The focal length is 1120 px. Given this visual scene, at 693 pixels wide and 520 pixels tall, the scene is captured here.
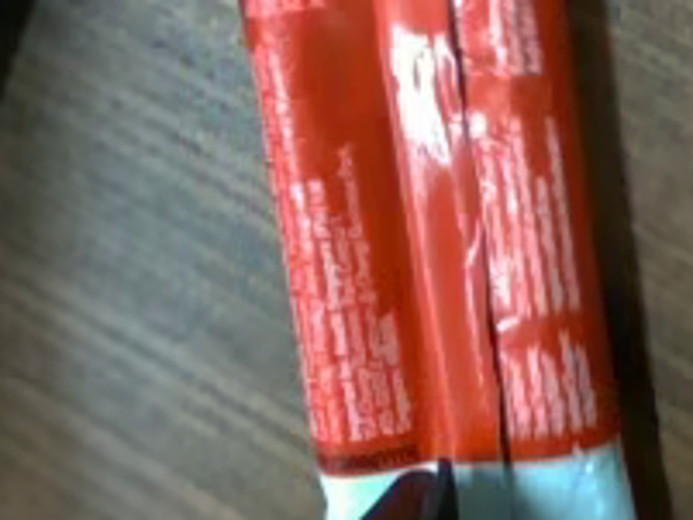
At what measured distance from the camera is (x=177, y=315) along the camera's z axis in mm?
120

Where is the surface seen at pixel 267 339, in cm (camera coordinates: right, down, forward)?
(-0.7, 0.8, 11.7)

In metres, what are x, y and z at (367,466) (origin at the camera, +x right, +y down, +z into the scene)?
(0.003, 0.019, 0.108)

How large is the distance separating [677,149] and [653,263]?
0.01m

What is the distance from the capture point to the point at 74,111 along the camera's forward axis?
0.12m

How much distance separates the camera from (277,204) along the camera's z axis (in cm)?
10.7

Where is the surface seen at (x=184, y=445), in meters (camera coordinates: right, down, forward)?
(-0.015, 0.018, 0.123)

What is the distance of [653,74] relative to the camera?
9.6 centimetres

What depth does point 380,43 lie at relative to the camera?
0.10 meters

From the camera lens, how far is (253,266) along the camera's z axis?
0.12m

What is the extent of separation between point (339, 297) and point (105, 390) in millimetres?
32

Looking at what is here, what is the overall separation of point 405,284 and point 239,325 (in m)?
0.02

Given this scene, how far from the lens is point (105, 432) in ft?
0.41

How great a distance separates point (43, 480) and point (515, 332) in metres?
0.06

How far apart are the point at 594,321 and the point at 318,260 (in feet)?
0.08

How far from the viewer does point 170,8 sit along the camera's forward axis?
0.11 metres

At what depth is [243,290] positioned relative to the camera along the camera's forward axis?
11.7cm

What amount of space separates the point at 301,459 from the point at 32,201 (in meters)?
0.04
